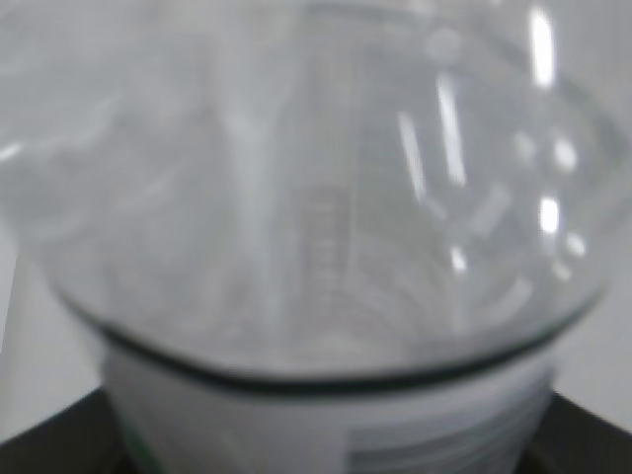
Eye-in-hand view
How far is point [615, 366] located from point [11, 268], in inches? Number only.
19.1

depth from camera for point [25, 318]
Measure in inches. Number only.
16.3

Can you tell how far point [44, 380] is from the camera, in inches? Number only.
15.6

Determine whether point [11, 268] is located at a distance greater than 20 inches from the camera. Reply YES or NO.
NO.

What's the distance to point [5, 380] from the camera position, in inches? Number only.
15.4

